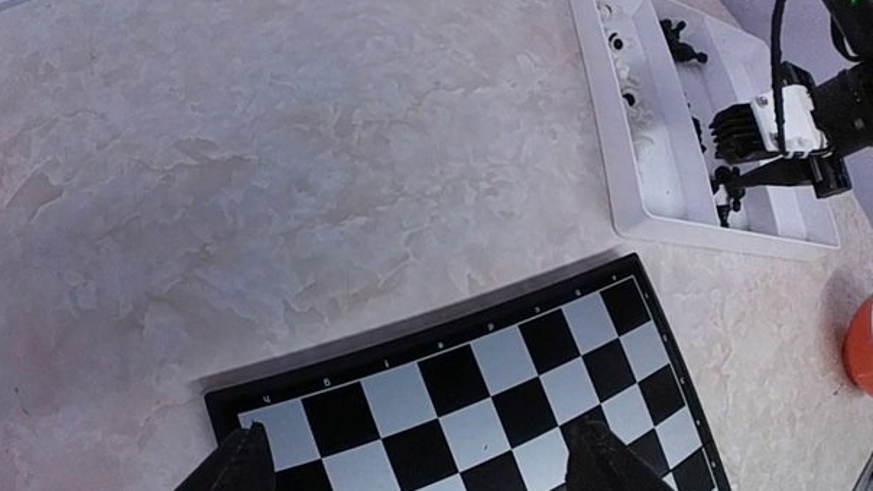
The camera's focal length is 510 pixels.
1. How far in front of the end effector tip, along its axis, is the white tray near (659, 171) in mm? Tell me briefly.
Approximately 292 mm.
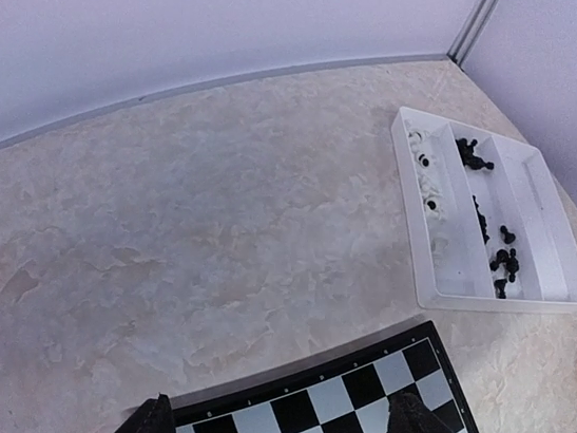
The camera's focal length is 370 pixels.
2. How far in front of the end effector tip, along its axis, is the white tray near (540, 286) in mm? Tell me briefly.
Approximately 229 mm.
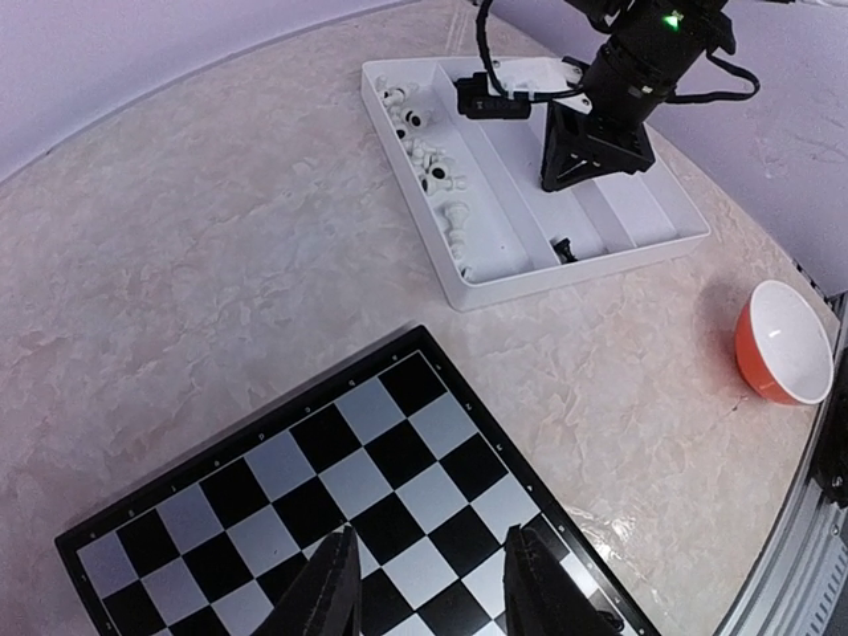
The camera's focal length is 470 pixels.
3. How far in front of the end effector tip, along its axis, is the orange bowl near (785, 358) in mm? Tell me briefly.
Approximately 233 mm.
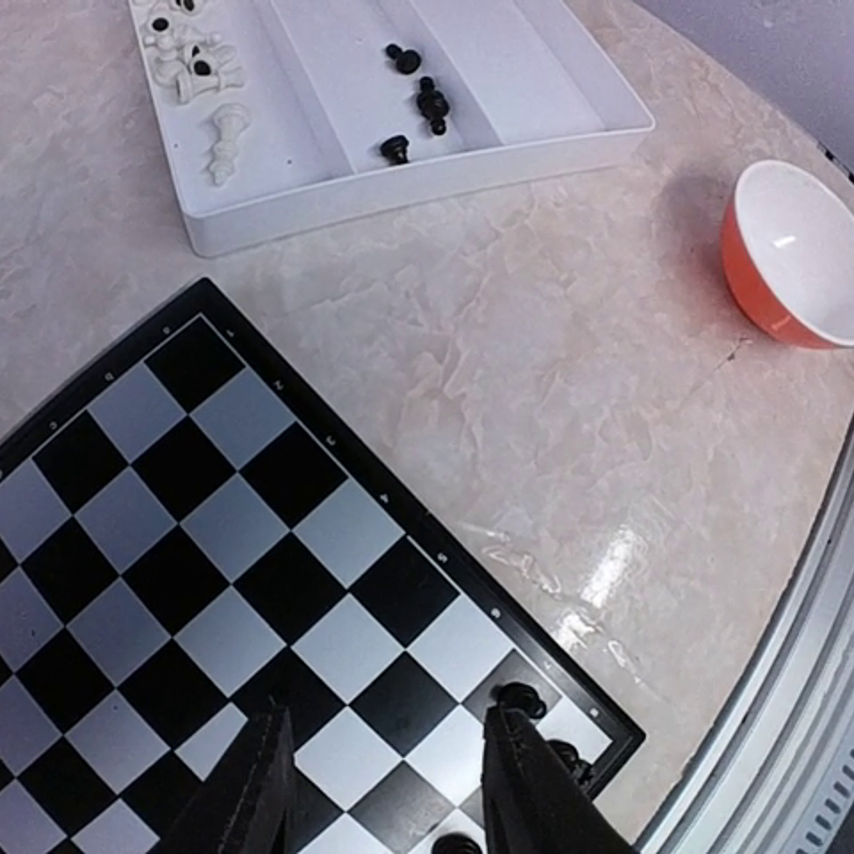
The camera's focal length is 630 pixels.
4. How far in front of the end effector tip, along its axis, is the white tray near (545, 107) in mm? Tell me briefly.
Approximately 333 mm.
